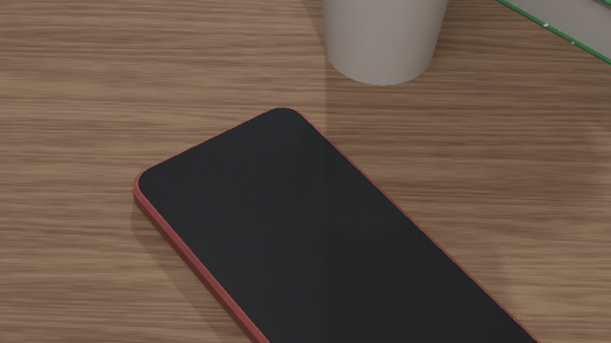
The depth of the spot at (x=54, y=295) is 16.9in.
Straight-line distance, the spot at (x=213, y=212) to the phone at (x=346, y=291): 2.3in.
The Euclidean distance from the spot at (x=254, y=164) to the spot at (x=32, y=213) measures 3.3in.
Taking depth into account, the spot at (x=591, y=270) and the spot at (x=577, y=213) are 1.1in apart.
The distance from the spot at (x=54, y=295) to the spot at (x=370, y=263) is 4.4in.
